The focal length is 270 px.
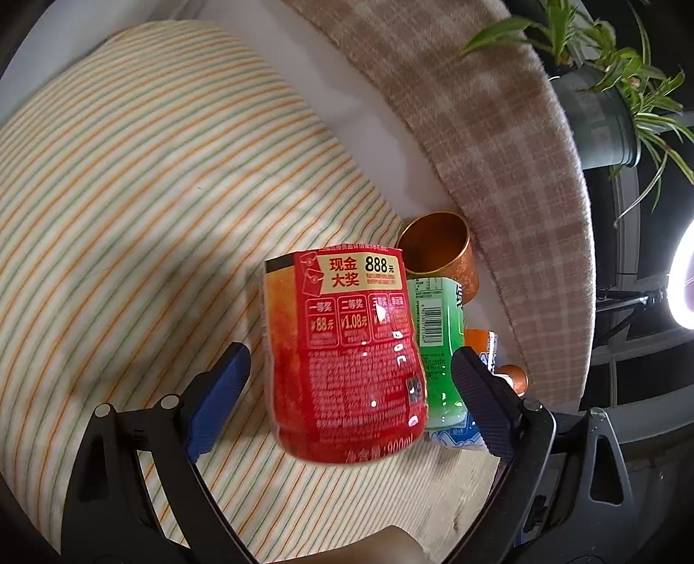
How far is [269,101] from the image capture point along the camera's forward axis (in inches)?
7.07

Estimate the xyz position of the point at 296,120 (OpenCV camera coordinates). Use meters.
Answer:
(-0.044, -0.131, 0.197)

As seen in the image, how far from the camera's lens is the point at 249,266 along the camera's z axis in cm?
15.2

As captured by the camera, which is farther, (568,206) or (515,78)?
(568,206)

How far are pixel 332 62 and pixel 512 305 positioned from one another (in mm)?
335

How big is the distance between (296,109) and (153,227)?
0.157 m

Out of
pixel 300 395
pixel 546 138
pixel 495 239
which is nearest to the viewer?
pixel 300 395

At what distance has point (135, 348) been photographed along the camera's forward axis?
3.83 inches

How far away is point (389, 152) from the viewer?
0.224m

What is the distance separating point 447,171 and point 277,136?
144 millimetres

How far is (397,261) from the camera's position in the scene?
0.125 m

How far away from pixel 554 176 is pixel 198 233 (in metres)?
0.265

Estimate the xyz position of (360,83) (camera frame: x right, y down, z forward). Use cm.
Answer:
(1.0, -15.9, 18.0)

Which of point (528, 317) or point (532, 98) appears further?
point (528, 317)

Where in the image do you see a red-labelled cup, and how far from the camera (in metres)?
(347,360), 0.101 metres

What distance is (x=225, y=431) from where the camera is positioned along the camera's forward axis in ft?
0.393

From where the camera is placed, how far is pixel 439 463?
0.848 ft

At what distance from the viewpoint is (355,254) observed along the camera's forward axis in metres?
0.111
